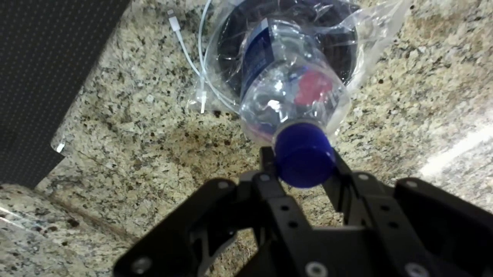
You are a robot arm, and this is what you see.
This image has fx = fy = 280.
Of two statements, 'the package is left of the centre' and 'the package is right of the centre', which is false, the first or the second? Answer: the first
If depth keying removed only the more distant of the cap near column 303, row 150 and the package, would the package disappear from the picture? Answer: yes
